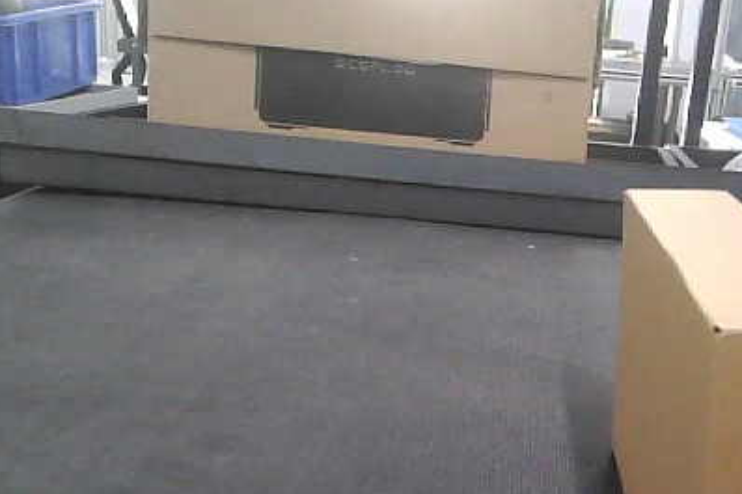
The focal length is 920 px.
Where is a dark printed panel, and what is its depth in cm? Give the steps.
Location: (371, 64)
Edge pixels: (256, 86), (488, 107)
Apparent size = sqrt((488 - 256)**2 + (107 - 86)**2) = 233 px
Real size ~ 24.9 cm
Distance = focal length * real size / apparent size = 920 * 24.9 / 233 = 98.3 cm
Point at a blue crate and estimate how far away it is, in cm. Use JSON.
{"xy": [12, 53], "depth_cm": 156.1}
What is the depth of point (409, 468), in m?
0.481
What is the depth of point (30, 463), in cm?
45.6
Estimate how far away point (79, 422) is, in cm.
50.3
